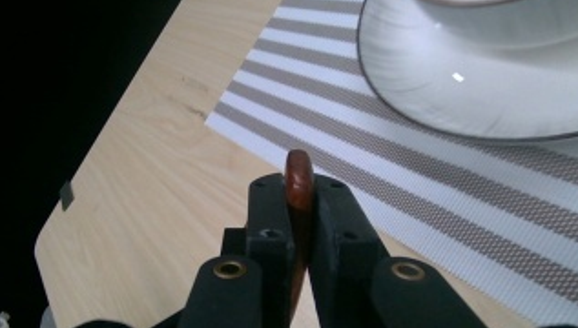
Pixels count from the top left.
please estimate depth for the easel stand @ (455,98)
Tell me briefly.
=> No easel stand in view, so I can't say.
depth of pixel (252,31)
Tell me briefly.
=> Its depth is about 376 mm.
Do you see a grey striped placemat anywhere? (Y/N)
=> Y
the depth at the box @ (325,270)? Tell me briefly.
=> I don't see any box in this image.
